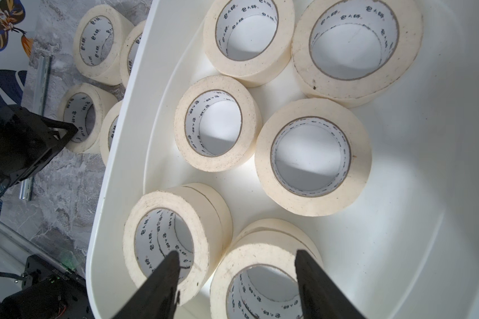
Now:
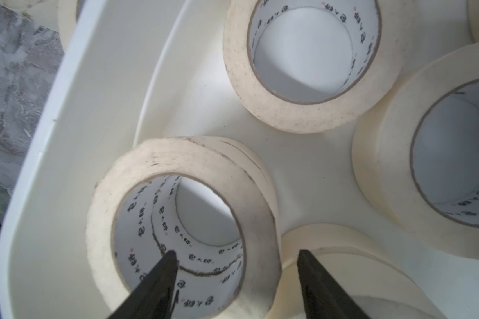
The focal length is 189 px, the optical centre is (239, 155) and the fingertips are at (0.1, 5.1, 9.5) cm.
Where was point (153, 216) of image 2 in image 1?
[158, 238]
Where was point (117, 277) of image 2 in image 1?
[140, 270]
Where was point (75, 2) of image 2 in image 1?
[107, 141]
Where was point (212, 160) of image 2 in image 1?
[170, 197]
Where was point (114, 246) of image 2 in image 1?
[136, 254]
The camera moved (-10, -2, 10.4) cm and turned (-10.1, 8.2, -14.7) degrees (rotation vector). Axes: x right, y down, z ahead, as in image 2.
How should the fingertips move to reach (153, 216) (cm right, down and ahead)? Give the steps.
Match in image 1: (158, 238)
Lens distortion: small
Corrected for the turn = (158, 238) rotated by (10.1, -8.2, 14.7) degrees = (114, 179)
Parallax in x = 114 - 153 = -39 px
Pixels from centre = 114 - 239 = -125 px
Depth = (focal length × move right - pixels from centre × move ahead) / parallax = (189 × (-10) - (-125) × 10.4) / (-39) = (-1890 - (-1300)) / (-39) = -590 / (-39) = 15.1 cm
Right of the camera ≈ -6.9 cm
Down from the camera ≈ 4.6 cm
Offset = (right, down, depth) - fingertips = (-6.9, 4.6, 15.1) - (0.1, 5.1, 9.5) = (-7.0, -0.5, 5.6) cm
Between the fingers? no
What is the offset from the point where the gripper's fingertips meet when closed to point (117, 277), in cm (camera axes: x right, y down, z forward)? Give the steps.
Match in image 1: (140, 270)
Lens distortion: small, but non-square pixels can throw off triangulation
Depth ≈ 11.7 cm
Right of the camera ≈ -7.5 cm
Down from the camera ≈ 7.1 cm
Offset = (right, down, depth) - fingertips = (-7.5, 7.1, 11.7) - (0.1, 5.1, 9.5) = (-7.6, 2.0, 2.2) cm
Between the fingers? no
